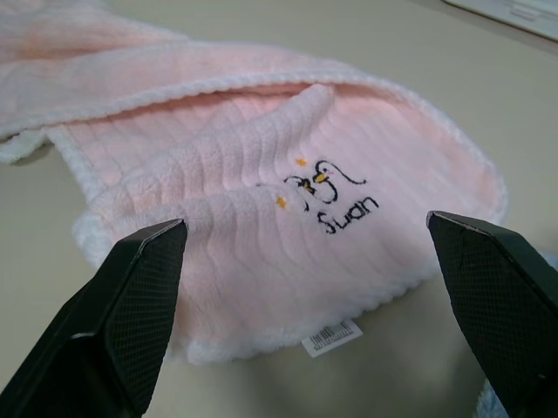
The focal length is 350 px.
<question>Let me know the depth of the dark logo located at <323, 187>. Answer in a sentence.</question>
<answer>The distance between the lens and the dark logo located at <323, 187> is 189 mm.</answer>
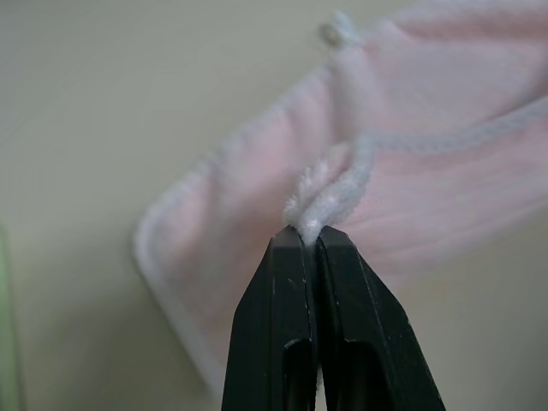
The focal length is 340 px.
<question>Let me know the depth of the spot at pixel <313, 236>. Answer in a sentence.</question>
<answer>The distance between the lens and the spot at pixel <313, 236> is 84 mm.</answer>
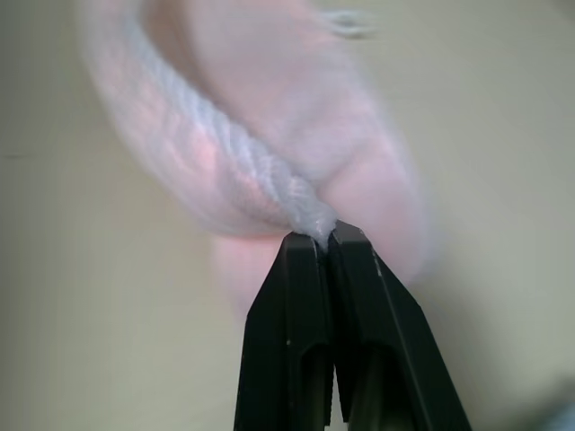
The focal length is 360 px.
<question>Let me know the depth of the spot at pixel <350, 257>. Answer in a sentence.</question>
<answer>The distance between the lens and the spot at pixel <350, 257> is 70 mm.</answer>
